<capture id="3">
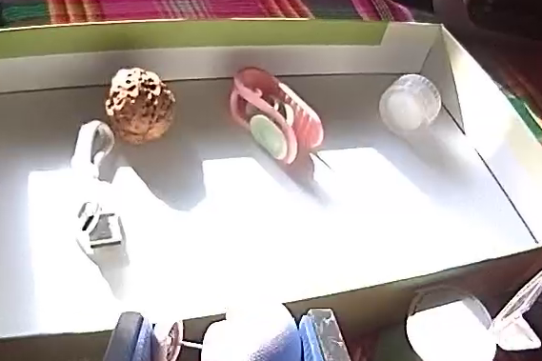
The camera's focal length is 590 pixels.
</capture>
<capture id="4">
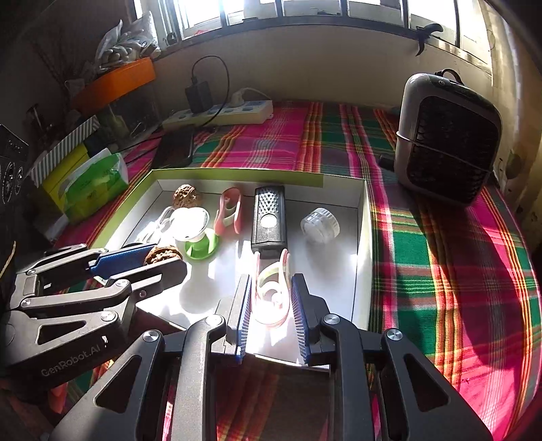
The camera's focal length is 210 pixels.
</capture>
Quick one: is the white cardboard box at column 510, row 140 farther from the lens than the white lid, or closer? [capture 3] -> farther
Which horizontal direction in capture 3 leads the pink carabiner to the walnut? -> left
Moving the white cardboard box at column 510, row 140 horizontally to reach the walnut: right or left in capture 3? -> left
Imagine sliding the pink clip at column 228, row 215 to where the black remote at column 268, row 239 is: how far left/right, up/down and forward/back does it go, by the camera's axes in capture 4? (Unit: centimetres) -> 3.6 centimetres to the right, 2.0 centimetres down, 3.8 centimetres back
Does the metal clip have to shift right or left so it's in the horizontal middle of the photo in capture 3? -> right
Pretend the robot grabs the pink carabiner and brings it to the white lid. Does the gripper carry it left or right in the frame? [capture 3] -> right
